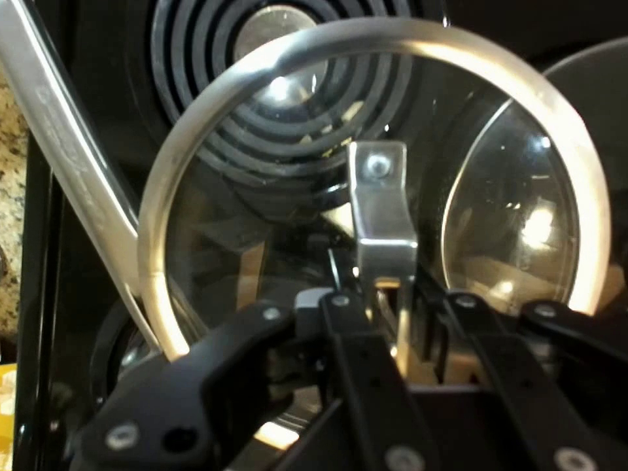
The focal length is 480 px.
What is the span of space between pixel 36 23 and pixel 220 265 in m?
0.113

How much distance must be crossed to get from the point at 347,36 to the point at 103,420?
0.135 metres

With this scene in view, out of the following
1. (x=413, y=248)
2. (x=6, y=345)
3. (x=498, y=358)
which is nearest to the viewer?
(x=498, y=358)

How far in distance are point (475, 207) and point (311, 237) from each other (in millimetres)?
63

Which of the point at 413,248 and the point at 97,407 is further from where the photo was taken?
the point at 97,407

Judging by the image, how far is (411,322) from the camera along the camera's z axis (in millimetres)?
156

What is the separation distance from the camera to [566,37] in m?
0.288

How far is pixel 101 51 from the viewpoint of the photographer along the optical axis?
0.278 m

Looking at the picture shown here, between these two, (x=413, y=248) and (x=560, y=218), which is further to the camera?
(x=560, y=218)

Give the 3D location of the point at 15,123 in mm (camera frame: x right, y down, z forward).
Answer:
(-220, -82, 343)

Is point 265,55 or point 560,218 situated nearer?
point 265,55

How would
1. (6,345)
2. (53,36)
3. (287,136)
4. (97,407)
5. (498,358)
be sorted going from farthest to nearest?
(6,345) > (97,407) > (53,36) > (287,136) > (498,358)

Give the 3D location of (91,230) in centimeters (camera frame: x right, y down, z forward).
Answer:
(-9.4, -0.2, 19.9)

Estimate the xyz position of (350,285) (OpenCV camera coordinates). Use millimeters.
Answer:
(11, 16, 154)

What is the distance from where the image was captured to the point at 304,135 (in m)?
0.175

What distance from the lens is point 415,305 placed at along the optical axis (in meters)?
0.156

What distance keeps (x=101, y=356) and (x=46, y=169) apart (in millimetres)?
138

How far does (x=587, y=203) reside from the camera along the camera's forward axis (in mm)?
180

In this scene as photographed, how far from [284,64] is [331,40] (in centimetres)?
1.7

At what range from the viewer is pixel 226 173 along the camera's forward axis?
17.8 cm

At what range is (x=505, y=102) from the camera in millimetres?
171

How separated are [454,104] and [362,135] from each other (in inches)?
1.33

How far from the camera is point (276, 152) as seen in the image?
0.176m
